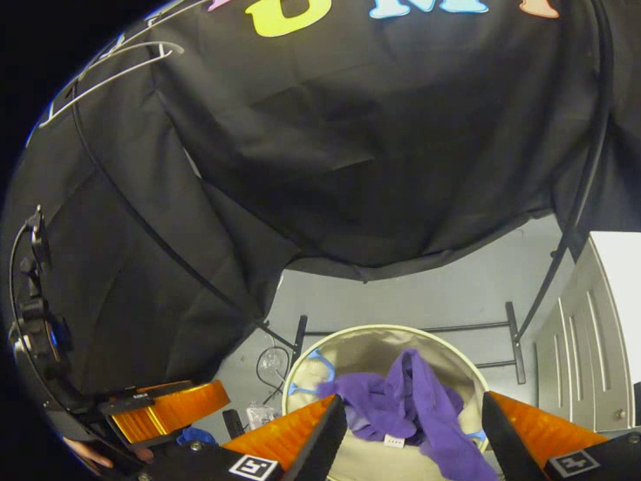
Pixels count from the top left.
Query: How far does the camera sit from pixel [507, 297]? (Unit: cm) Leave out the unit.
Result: 86
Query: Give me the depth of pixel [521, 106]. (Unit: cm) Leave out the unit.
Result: 64
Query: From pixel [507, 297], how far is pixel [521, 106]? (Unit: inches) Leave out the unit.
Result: 32
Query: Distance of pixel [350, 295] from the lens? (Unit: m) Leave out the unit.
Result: 1.26
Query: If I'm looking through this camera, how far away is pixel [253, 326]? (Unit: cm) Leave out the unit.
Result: 157
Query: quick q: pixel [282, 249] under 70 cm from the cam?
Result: No.
